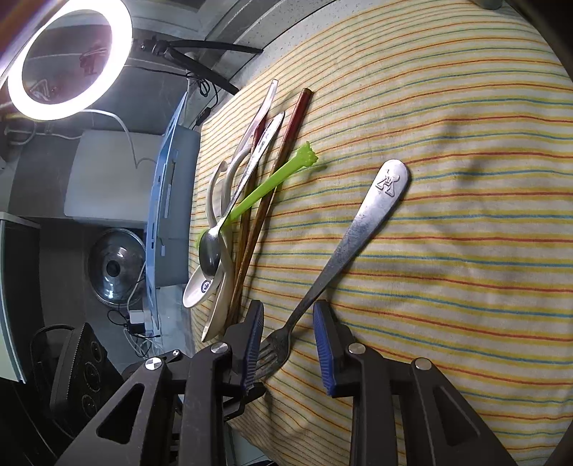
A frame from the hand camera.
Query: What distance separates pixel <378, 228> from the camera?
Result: about 9.7cm
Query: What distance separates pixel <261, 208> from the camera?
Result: about 15.9cm
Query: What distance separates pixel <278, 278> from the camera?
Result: about 15.0cm
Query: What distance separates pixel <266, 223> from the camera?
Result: about 16.3cm
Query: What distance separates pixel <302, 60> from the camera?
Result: about 14.2cm
